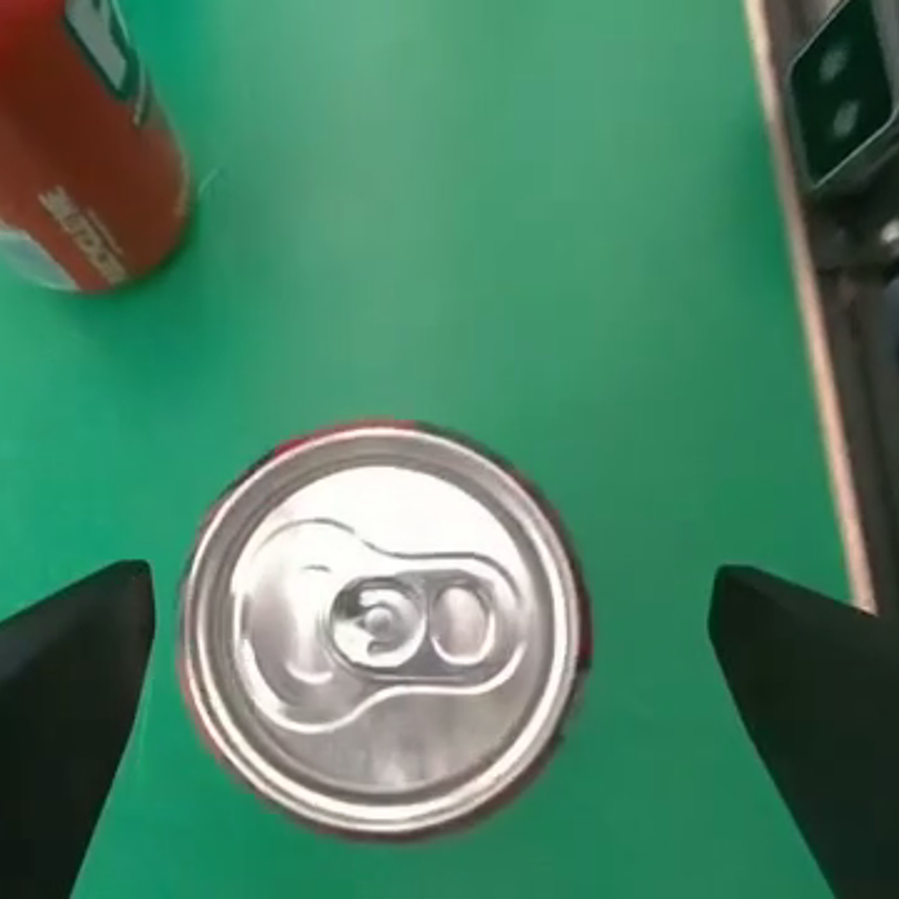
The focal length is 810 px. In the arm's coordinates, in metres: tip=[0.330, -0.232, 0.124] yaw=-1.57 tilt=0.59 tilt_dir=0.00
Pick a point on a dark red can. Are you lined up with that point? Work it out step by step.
Dark red can: at (380, 623)
Spot straight below the gripper: (436, 597)
Error right in the picture ≈ -0.007 m
Error up in the picture ≈ -0.004 m
Picture right, in the arm's axes = (cos(yaw), sin(yaw)) = (cos(-1.57), sin(-1.57)) = (0.001, -1.000)
Picture up, in the arm's axes = (-sin(yaw), cos(yaw)) = (1.000, 0.001)
Move = error right × picture right + error up × picture up = -0.007 × (0.001, -1.000) + (-0.004) × (1.000, 0.001) = (-0.004, 0.007) m
New position = tip + move = (0.330, -0.232) + (-0.004, 0.007) = (0.326, -0.225) m
Distance to move = √((-0.004)² + 0.007²) = 0.008 m
Lined up (within 0.02 m)? 0.008 < 0.02, so yes
